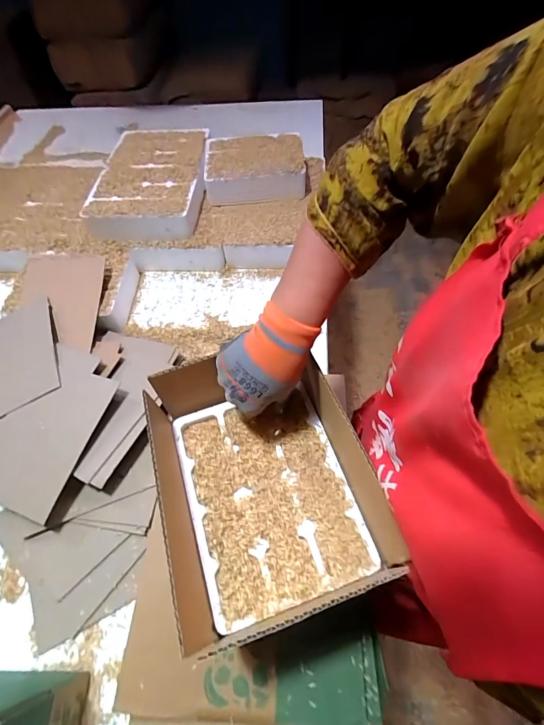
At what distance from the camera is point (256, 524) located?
0.393 m

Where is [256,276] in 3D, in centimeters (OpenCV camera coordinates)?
(-3.9, -21.3, 86.2)

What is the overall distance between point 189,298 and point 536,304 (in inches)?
29.38

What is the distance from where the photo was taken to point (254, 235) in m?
0.821

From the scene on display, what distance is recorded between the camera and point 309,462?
427 mm

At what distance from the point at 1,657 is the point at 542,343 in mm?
726

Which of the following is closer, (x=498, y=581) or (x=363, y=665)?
(x=498, y=581)

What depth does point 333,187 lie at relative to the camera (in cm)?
32.3

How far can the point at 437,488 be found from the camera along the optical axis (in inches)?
9.19

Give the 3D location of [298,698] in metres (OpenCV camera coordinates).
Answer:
(0.029, 0.363, 0.376)

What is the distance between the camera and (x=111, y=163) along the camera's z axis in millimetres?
897

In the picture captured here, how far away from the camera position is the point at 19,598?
20.42 inches

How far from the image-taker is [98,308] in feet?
2.415

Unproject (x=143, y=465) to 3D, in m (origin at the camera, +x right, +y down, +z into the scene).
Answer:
(-0.218, 0.175, 0.590)

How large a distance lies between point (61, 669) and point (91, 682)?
0.154 feet

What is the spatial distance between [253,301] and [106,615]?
24.59 inches

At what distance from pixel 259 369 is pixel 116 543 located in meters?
0.402

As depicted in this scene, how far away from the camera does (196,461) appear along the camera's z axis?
43.4 centimetres

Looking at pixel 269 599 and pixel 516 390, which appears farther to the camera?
pixel 269 599

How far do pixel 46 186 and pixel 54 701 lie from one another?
1.139m

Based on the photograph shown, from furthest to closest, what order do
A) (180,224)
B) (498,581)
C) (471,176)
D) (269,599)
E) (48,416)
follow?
(180,224)
(48,416)
(269,599)
(471,176)
(498,581)

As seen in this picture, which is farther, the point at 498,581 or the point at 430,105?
the point at 430,105

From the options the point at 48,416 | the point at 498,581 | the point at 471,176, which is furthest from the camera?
the point at 48,416
